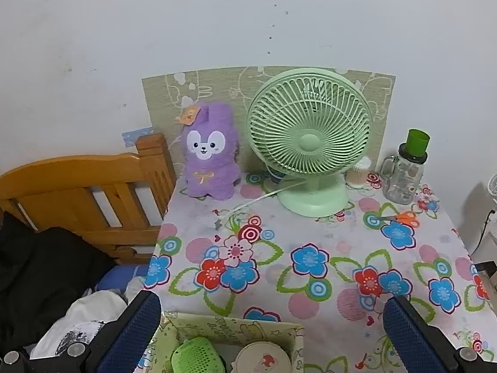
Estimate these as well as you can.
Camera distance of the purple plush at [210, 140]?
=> 0.566 meters
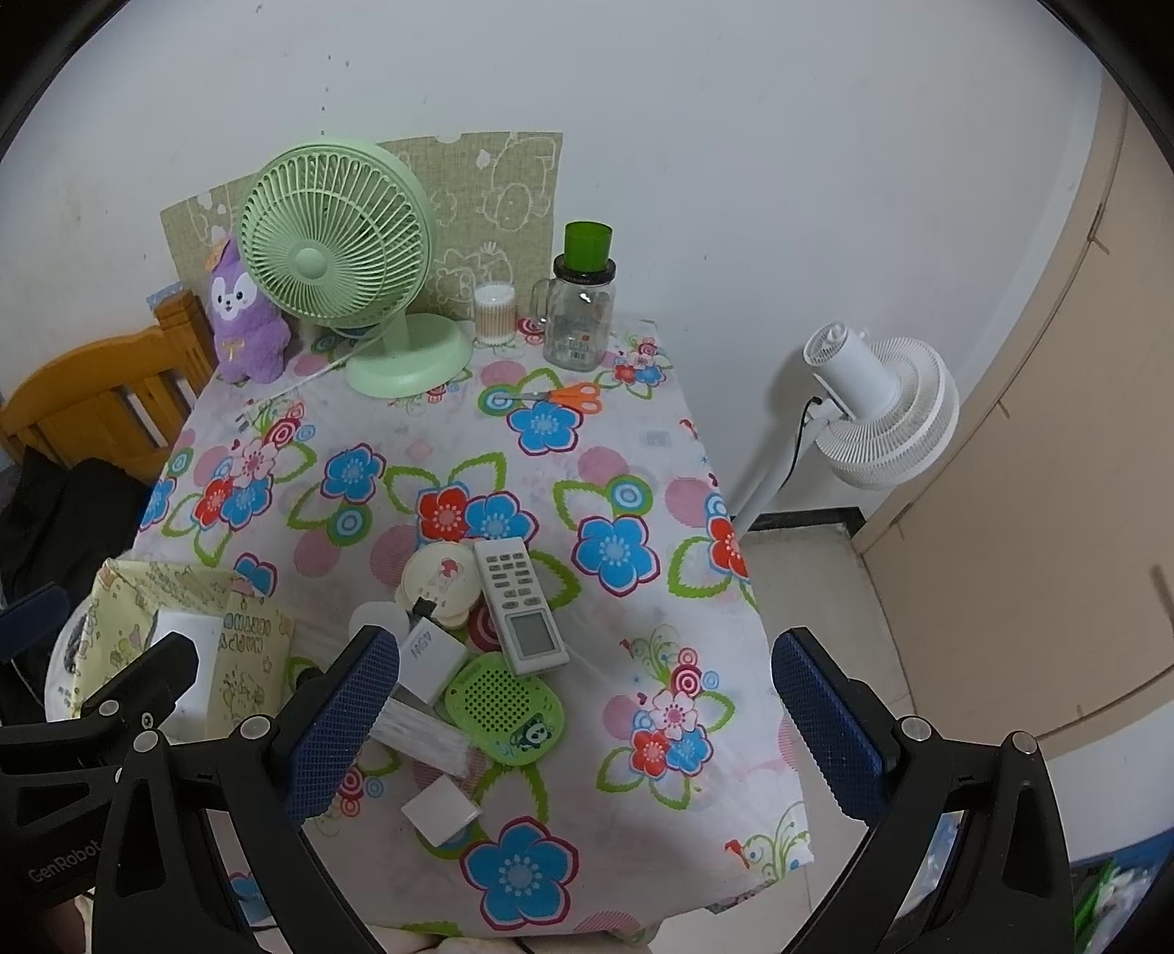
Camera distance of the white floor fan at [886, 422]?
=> 0.591 meters
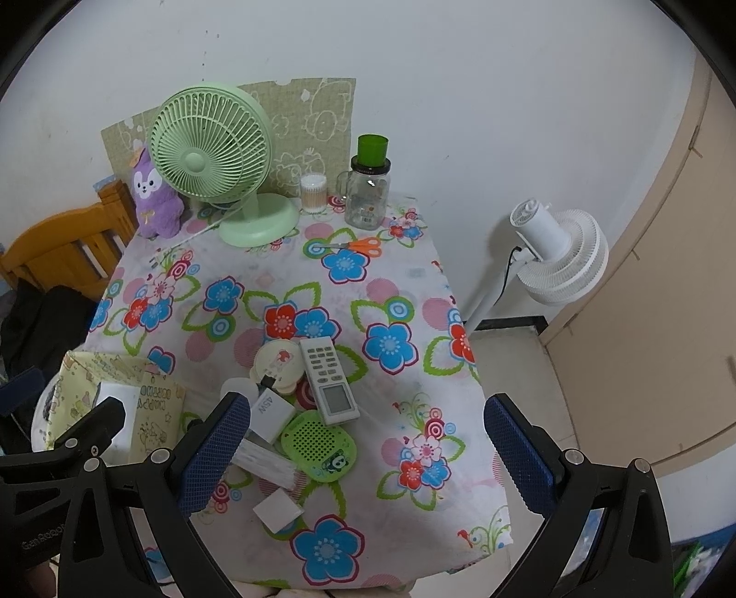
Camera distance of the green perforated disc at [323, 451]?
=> 0.310 meters
